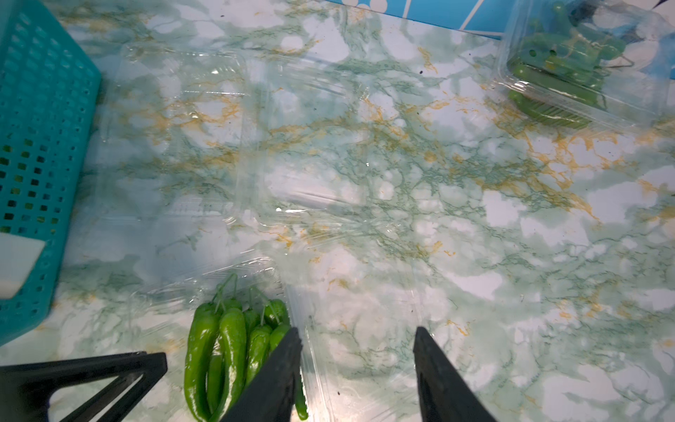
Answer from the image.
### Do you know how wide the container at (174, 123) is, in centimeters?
Approximately 16.5 cm

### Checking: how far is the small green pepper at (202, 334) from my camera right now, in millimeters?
Approximately 218 mm

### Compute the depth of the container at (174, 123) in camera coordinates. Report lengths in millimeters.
Approximately 286 mm

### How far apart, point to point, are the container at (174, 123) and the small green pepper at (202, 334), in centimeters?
Approximately 22.9 cm

